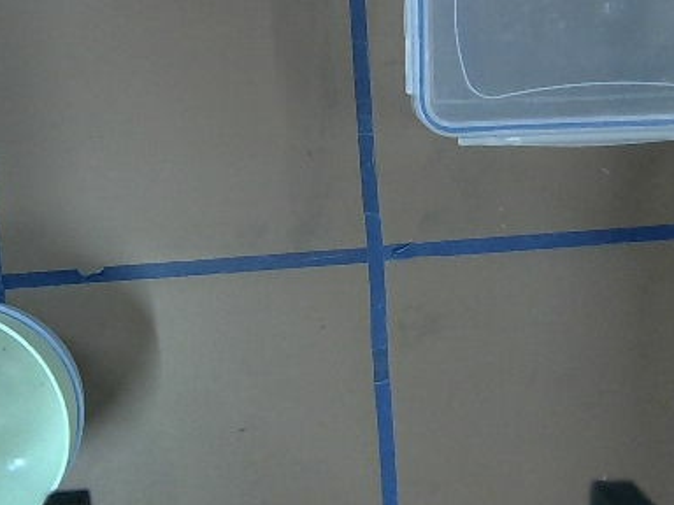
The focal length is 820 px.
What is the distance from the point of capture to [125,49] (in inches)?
19.47

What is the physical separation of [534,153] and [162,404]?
0.288m

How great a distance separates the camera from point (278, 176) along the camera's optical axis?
513 millimetres

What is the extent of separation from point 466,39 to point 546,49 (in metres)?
0.044

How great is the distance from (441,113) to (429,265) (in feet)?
0.402

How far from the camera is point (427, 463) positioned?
21.51 inches

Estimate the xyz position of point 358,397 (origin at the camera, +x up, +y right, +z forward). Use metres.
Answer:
(-0.094, 0.014, 0.537)

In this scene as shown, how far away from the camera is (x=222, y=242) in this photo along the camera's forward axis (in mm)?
517

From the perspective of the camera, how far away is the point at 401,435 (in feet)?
1.780

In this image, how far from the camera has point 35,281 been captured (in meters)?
0.514

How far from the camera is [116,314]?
520 mm

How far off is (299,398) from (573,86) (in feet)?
0.837

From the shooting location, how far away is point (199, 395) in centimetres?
53.1

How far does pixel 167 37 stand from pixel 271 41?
6.5 centimetres

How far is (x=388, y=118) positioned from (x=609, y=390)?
0.745 feet

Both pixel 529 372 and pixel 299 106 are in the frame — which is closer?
pixel 299 106

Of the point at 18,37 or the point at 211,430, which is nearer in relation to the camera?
the point at 18,37

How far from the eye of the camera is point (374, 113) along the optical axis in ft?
1.675

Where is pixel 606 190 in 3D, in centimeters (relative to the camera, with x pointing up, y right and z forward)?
(4.0, 16.9, 52.8)

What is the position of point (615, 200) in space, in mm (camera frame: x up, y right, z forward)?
(33, 175, 529)
